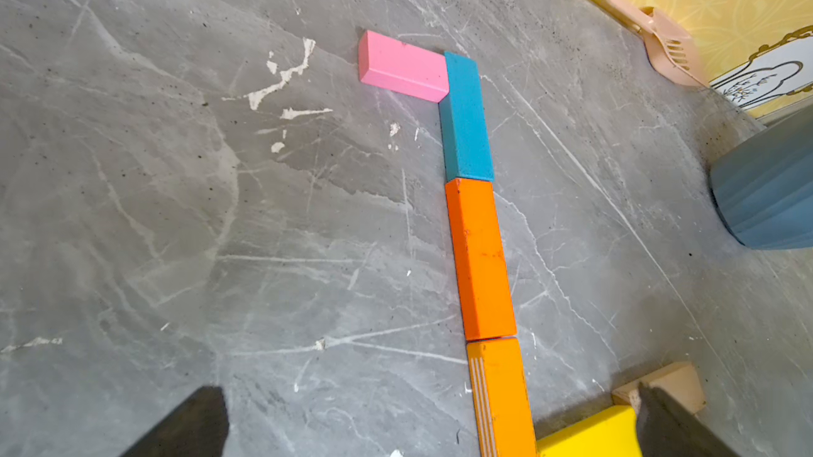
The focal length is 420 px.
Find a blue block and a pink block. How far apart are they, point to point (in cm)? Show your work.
Blue block: at (464, 122), depth ~ 28.2 cm
Pink block: at (401, 67), depth ~ 26.8 cm
Gap in the image plane ~ 5.2 cm
Depth gap = 28.2 - 26.8 = 1.4 cm
Straight-line distance = sqrt(gap in the image plane**2 + depth gap**2) = sqrt(5.2**2 + 1.4**2) = 5.4 cm
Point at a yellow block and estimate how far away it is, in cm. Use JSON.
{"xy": [590, 455], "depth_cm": 24.2}
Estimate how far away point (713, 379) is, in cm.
35.7
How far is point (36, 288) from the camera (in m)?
0.15
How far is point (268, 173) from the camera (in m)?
0.21
